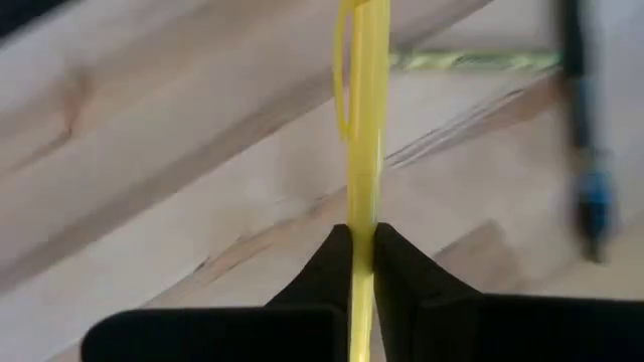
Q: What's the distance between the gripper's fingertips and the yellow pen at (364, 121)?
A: about 3.8 cm
